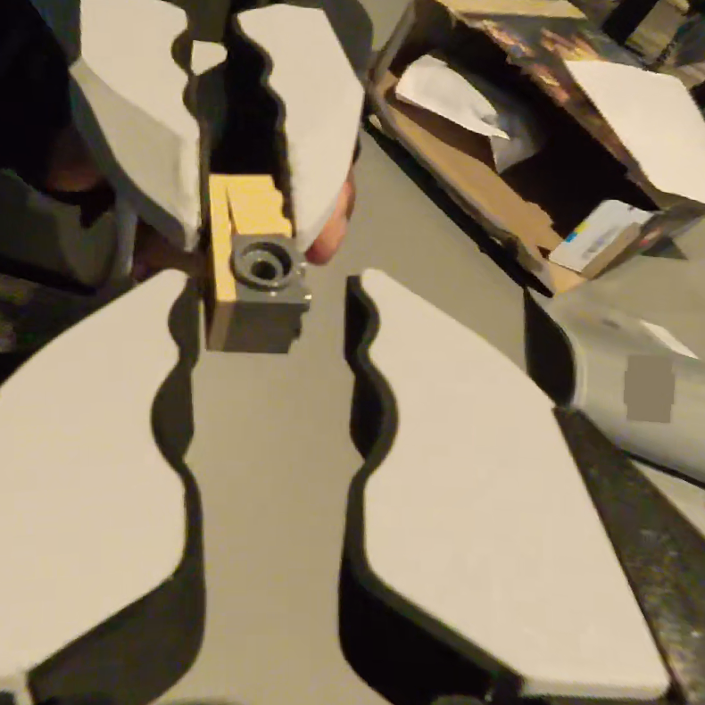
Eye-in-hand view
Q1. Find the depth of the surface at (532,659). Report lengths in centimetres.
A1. 6.8 cm

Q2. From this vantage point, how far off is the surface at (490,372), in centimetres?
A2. 10.3 cm

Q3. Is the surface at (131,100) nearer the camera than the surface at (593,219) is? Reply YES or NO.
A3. YES

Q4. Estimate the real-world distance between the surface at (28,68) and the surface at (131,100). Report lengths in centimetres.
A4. 17.1 cm

